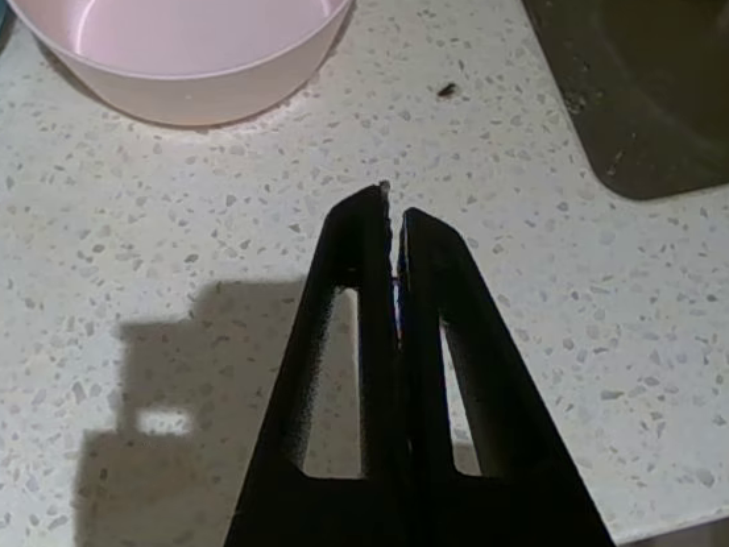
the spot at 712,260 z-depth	11.0 inches.
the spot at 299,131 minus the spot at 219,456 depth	1.7 inches.
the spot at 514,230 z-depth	10.9 inches.
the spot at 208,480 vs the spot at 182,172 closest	The spot at 208,480.
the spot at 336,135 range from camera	11.2 inches.
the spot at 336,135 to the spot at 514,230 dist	2.6 inches.
